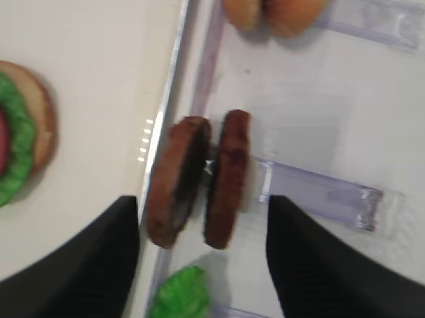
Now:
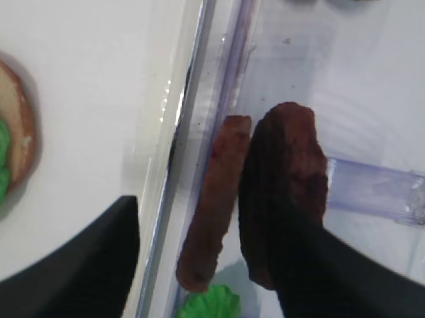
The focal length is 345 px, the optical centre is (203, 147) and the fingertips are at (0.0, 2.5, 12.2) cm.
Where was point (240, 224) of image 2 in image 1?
[207, 209]
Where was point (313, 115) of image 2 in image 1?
[247, 116]
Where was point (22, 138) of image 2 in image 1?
[44, 132]
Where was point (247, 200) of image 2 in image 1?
[215, 192]
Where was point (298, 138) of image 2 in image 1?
[231, 127]
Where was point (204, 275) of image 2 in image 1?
[164, 223]
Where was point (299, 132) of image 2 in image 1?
[233, 123]
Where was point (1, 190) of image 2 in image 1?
[26, 170]
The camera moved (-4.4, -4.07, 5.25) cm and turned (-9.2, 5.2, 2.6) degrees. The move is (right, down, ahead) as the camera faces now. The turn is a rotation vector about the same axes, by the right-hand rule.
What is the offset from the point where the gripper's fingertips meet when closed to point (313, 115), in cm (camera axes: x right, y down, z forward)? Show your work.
In image 1: (247, 116)
Lens distortion: small
Without the rotation = (247, 116) rotated by (9.2, -5.2, -2.6) degrees = (213, 58)
Disparity in x = 213 - 313 = -100 px
Pixels from centre = 213 - 203 = 10 px
Depth = (focal length * move right - pixels from centre * move ahead) / disparity = (345 * (-4.4) - 10 * 5.25) / (-100) = (-1518 - 52.5) / (-100) = -1570.5 / (-100) = 15.7 cm
Right of the camera = (x - centre x) * depth / focal length = (313 - 203) * 15.7 / 345 = 5.0 cm
Down from the camera = (y - centre y) * depth / focal length = (115 - 147) * 15.7 / 345 = -1.5 cm
From the fingertips = (right, down, depth) - fingertips = (5.0, -1.5, 15.7) - (0.0, 2.5, 12.2) = (5.0, -4.0, 3.5) cm
If I closed now, would that point be between the fingertips? no
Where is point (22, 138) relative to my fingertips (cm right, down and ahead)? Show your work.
In image 1: (44, 132)
Lens distortion: small
Without the rotation = (44, 132) rotated by (9.2, -5.2, -2.6) degrees = (-1, 82)
Disparity in y = 82 - 138 = -56 px
Pixels from centre = 82 - 147 = -65 px
Depth = (focal length * move down - pixels from centre * move ahead) / disparity = (345 * (-4.07) - (-65) * 5.25) / (-56) = (-1404.15 - (-341.25)) / (-56) = -1062.9 / (-56) = 19.0 cm
Right of the camera = (x - centre x) * depth / focal length = (22 - 203) * 19.0 / 345 = -10.0 cm
Down from the camera = (y - centre y) * depth / focal length = (138 - 147) * 19.0 / 345 = -0.5 cm
From the fingertips = (right, down, depth) - fingertips = (-10.0, -0.5, 19.0) - (0.0, 2.5, 12.2) = (-10.0, -3.0, 6.8) cm
If I closed now, would that point be between the fingertips? no
